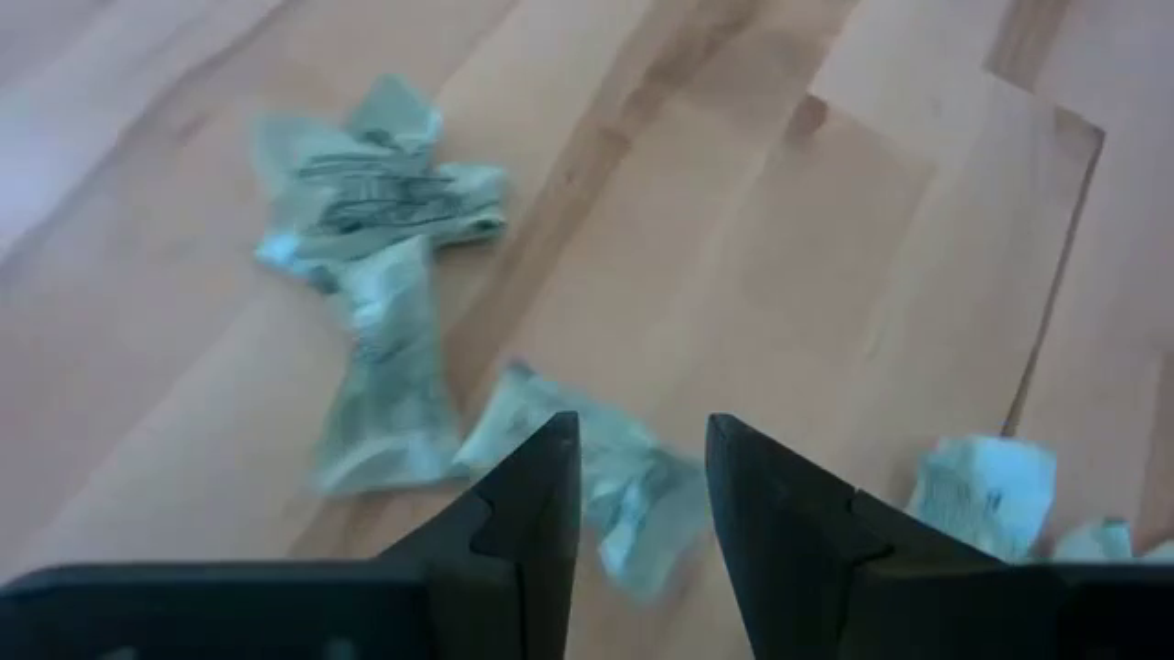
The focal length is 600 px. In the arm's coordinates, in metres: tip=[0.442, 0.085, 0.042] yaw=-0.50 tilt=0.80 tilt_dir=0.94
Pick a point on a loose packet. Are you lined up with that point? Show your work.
Loose packet: at (633, 481)
Where the gripper would land if lowered straight down: (628, 462)
Offset right in the image ~ 0.001 m
Offset up in the image ~ -0.004 m
Image right, in the arm's axes = (cos(yaw), sin(yaw)) = (cos(-0.50), sin(-0.50)) = (0.878, -0.479)
Image up, in the arm's axes = (-sin(yaw), cos(yaw)) = (0.479, 0.878)
Move = offset right * image right + offset up * image up = 0.001 * (0.878, -0.479) + (-0.004) * (0.479, 0.878) = (-0.001, -0.004) m
Goal = tip + move = (0.442, 0.085) + (-0.001, -0.004) = (0.441, 0.081) m
Distance to move = sqrt((-0.001)**2 + (-0.004)**2) = 0.004 m
Lined up (within 0.02 m)? 0.004 < 0.02, so yes
